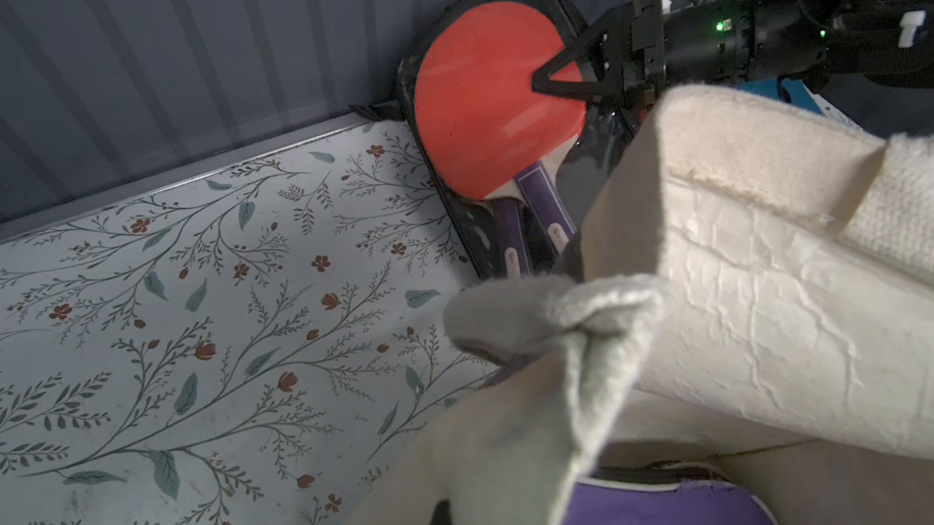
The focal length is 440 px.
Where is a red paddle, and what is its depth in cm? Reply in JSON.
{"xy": [490, 125], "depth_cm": 39.1}
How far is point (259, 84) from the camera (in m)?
0.448
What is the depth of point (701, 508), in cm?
25.4
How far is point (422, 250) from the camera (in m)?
0.429
